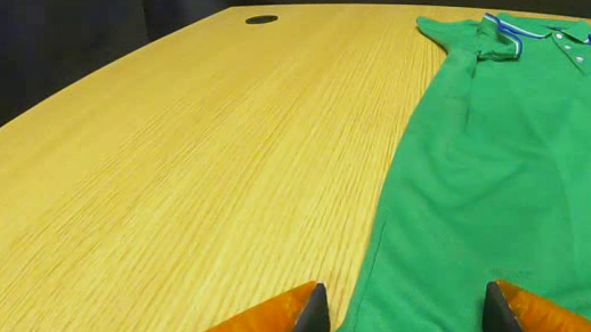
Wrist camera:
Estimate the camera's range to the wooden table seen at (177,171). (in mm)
233 millimeters
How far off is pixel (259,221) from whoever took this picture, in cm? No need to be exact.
19 centimeters
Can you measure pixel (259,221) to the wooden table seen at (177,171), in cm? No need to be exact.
8 centimeters
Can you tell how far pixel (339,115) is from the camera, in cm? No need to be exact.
26 centimeters
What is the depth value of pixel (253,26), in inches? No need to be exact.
20 inches
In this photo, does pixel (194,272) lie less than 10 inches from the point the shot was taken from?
yes
